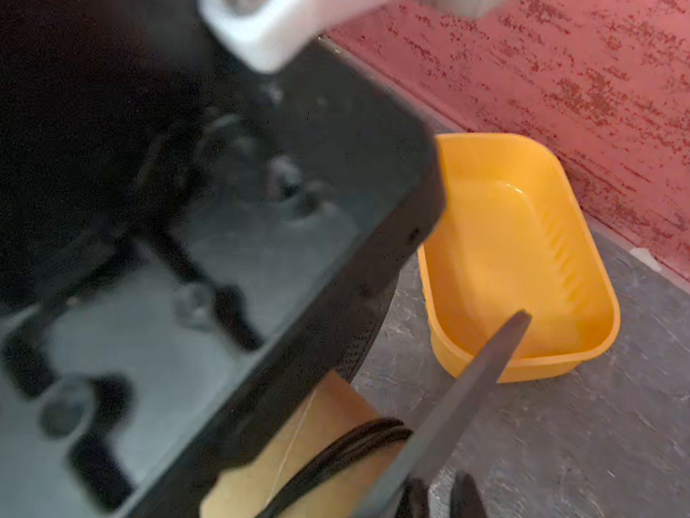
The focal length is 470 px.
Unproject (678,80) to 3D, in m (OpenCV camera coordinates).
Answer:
(0.296, -0.148, 0.369)

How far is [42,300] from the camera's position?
6.1 centimetres

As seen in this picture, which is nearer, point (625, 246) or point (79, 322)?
point (79, 322)

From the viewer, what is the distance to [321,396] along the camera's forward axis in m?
0.153

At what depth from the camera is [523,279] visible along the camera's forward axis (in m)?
0.456

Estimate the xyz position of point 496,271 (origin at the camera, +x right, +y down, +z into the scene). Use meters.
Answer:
(0.156, 0.011, 0.463)

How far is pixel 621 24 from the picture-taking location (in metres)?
0.382

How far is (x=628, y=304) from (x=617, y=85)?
0.205m

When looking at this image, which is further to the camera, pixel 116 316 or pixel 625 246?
pixel 625 246

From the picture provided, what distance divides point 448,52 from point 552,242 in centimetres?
25.6

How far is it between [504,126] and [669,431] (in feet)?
1.166

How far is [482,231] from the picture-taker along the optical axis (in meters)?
0.490

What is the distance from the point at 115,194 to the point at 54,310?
0.015 metres

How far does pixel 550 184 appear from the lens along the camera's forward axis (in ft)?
1.531

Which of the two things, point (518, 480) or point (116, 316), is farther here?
point (518, 480)

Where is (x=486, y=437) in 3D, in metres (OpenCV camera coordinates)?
(0.118, 0.136, 0.380)

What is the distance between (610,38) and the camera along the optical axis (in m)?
0.398

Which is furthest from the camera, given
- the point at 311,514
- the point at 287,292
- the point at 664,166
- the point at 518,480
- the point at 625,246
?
the point at 625,246

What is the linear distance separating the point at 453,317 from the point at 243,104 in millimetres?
397

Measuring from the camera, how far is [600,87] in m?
0.431

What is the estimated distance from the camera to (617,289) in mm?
450

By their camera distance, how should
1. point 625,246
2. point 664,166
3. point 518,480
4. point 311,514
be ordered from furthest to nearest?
point 625,246
point 664,166
point 518,480
point 311,514

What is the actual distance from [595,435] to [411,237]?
0.398 metres
